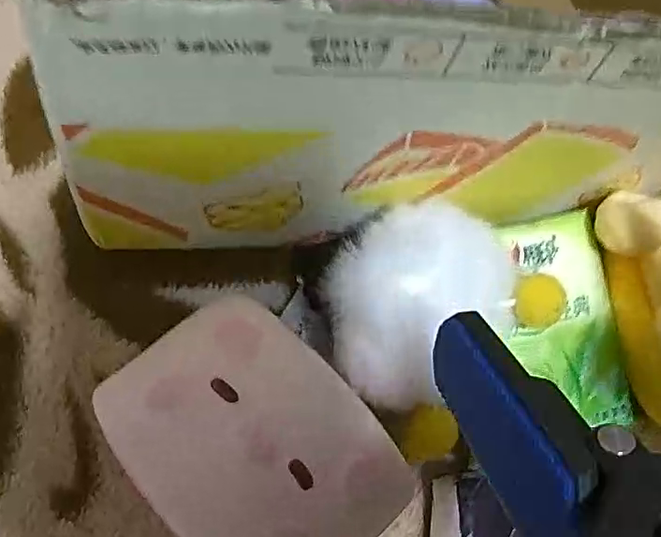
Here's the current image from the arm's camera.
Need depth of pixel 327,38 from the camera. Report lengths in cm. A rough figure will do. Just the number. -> 10
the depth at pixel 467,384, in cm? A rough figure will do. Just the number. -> 11
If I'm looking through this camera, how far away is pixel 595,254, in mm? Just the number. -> 178
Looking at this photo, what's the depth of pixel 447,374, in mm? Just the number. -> 114
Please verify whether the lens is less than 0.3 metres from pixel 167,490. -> Yes
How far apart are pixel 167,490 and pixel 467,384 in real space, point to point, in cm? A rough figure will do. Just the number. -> 7
